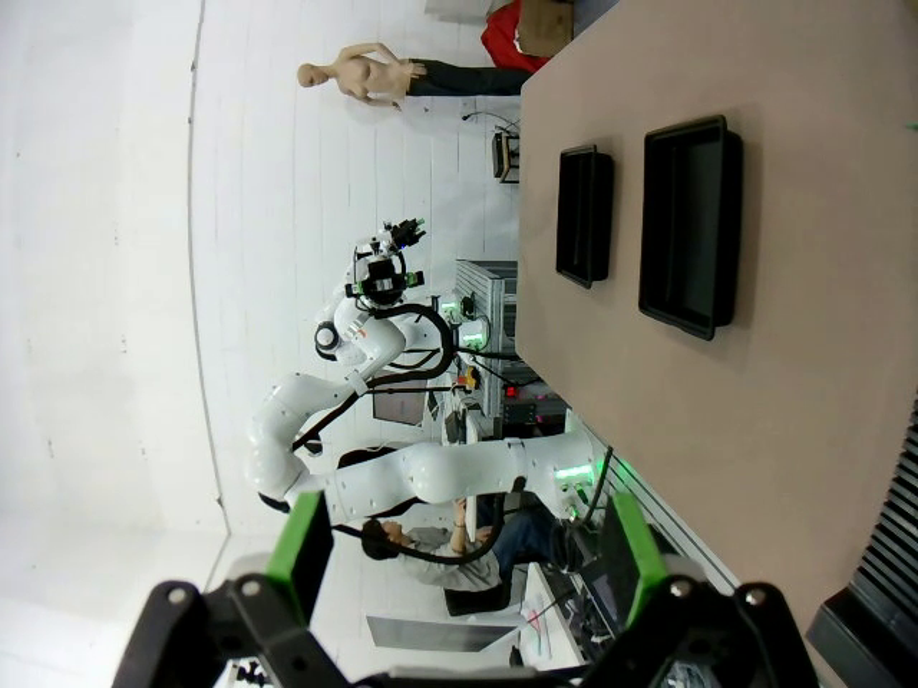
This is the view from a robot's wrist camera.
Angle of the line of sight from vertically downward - 81 deg
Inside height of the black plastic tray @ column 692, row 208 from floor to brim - 3 cm
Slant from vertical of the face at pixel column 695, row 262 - 89 deg
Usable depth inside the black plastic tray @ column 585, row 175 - 2 cm
